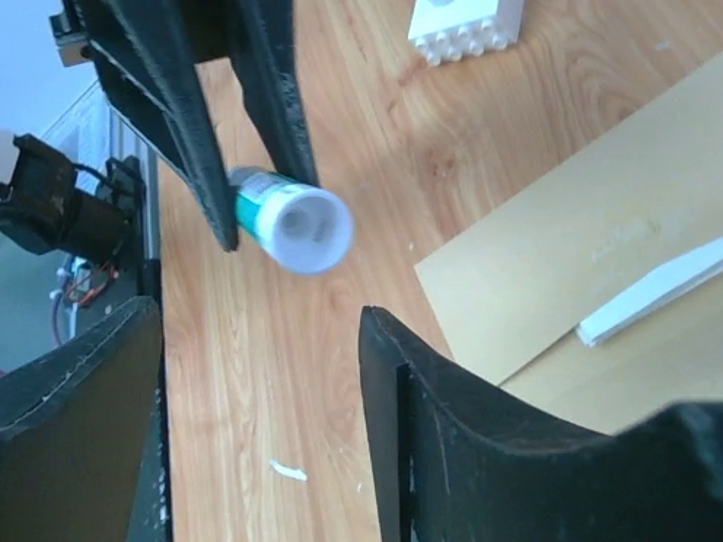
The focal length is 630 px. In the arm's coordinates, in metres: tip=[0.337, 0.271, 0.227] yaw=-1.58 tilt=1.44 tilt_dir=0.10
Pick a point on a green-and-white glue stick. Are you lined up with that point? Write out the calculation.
Green-and-white glue stick: pixel (295, 217)
Where the gripper would land if lowered straight down: (560, 455)
Gap right in the image ≈ 0.020 m (measured parallel to the ground, though from here the point appears left of the landing spot)
Gap up in the image ≈ 0.014 m
Image right, in the arm's axes = (cos(yaw), sin(yaw)) = (cos(-1.58), sin(-1.58)) = (-0.009, -1.000)
Image up, in the arm's axes = (-sin(yaw), cos(yaw)) = (1.000, -0.009)
Move = gap right · image right + gap up · image up = 0.020 · (-0.009, -1.000) + 0.014 · (1.000, -0.009) = (0.014, -0.020) m
Target = tip + move = (0.337, 0.271) + (0.014, -0.020) = (0.351, 0.251) m
Distance to move = √(0.014² + (-0.020)²) = 0.024 m
Lined up (within 0.02 m)? 0.024 ≥ 0.02, so no
